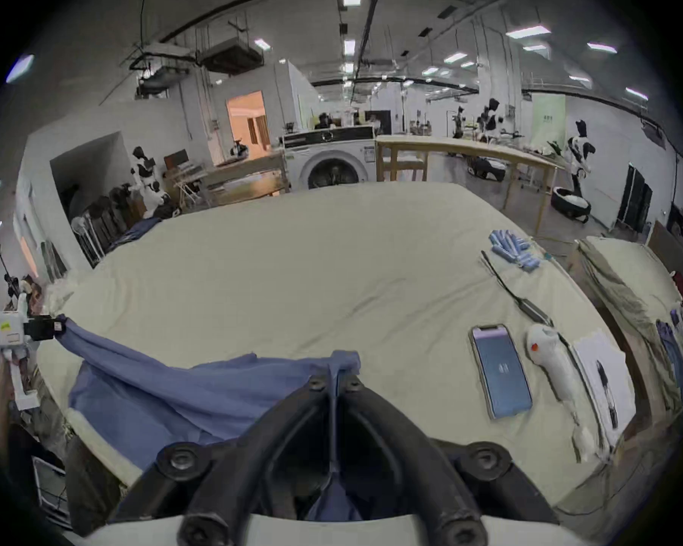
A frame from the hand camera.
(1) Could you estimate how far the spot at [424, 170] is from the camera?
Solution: approx. 6.9 feet
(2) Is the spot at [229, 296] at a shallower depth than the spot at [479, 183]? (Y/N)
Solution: Y
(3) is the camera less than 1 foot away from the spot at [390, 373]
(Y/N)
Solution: Y
